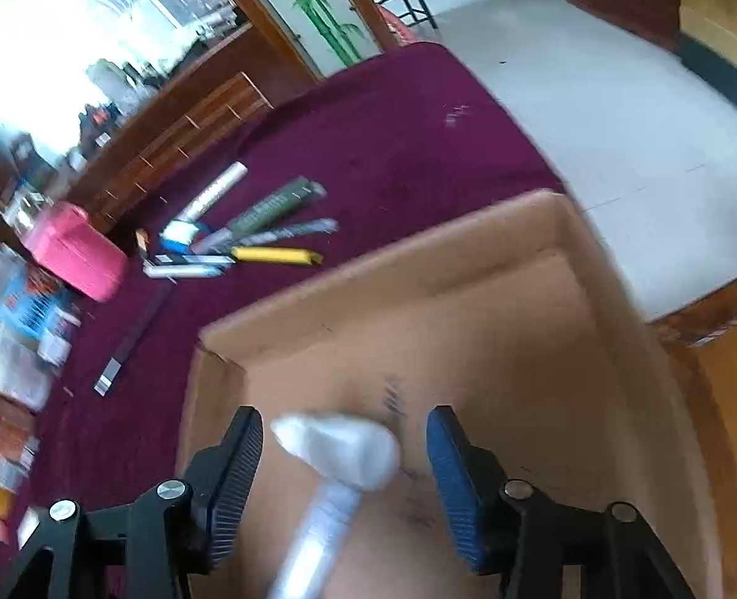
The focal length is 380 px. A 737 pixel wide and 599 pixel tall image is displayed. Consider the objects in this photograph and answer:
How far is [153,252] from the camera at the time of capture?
1.328 feet

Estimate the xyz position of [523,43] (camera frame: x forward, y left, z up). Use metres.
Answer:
(1.698, -0.913, 1.467)

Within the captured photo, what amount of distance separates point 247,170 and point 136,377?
0.248 m

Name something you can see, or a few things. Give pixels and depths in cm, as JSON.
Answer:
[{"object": "white cap", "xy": [344, 450], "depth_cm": 14.3}]

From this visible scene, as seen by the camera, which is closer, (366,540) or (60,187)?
(366,540)

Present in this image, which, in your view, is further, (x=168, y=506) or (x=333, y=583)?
(x=333, y=583)

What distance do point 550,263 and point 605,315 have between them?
3.9cm

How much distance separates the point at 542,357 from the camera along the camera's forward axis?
145 mm

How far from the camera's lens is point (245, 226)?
298 mm

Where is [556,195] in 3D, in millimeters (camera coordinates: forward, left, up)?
(142, -79, 44)

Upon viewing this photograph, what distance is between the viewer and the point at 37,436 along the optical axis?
34.9cm

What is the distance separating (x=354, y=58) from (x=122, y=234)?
2.977ft

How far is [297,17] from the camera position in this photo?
2.908 feet

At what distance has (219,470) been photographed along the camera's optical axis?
0.257 feet

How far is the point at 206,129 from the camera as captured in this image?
0.960 m

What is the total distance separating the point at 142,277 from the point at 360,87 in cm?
33.3

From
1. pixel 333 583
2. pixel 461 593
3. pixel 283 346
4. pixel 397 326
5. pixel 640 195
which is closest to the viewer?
pixel 461 593

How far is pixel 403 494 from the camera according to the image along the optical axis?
14.2cm
